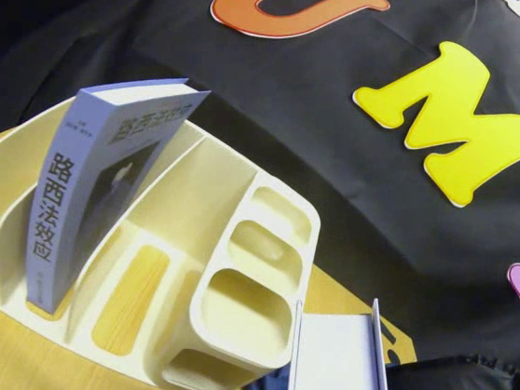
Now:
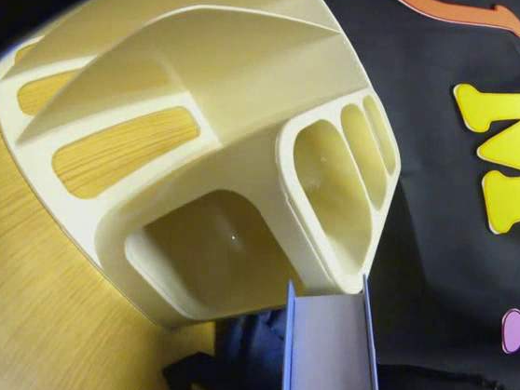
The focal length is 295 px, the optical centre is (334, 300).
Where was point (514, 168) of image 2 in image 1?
[447, 143]
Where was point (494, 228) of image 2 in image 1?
[457, 203]
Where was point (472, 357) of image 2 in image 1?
[502, 317]
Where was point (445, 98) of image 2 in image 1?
[350, 109]
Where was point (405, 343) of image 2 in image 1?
[436, 324]
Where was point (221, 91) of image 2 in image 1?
[165, 218]
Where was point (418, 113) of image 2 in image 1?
[334, 137]
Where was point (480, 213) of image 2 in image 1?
[437, 196]
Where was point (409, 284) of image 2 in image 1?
[410, 277]
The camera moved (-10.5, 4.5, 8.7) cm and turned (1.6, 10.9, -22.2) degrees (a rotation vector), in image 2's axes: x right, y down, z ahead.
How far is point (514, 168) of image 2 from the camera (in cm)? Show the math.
In image 1: (447, 143)
Lens distortion: too large to triangulate
Depth by eye ≈ 43.8 cm
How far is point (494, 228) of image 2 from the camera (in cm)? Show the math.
In image 1: (457, 203)
Lens distortion: too large to triangulate
Depth by eye ≈ 52.4 cm
